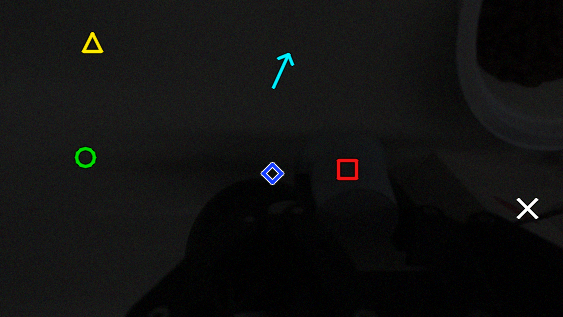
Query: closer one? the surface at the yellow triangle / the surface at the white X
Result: the surface at the yellow triangle
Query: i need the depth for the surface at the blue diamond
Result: 22.8 cm
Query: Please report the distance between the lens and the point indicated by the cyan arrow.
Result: 18.0 cm
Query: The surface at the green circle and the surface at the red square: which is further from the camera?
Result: the surface at the green circle
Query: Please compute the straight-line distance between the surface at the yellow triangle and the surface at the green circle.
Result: 7.7 cm
